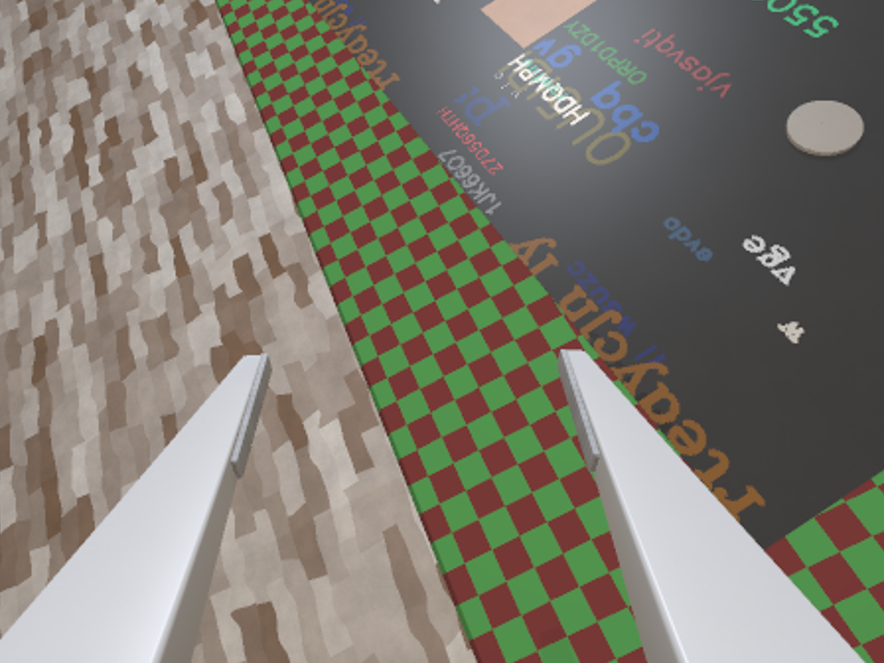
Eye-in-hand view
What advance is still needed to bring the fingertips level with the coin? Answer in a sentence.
It's 8.7 centimeters.
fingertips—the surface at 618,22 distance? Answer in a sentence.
The gap is 19.0 centimeters.
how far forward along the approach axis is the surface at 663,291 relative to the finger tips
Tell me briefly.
4.7 centimeters forward.
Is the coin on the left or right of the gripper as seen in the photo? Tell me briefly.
Looks like right.
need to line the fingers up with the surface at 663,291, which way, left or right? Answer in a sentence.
For the surface at 663,291, it's right.
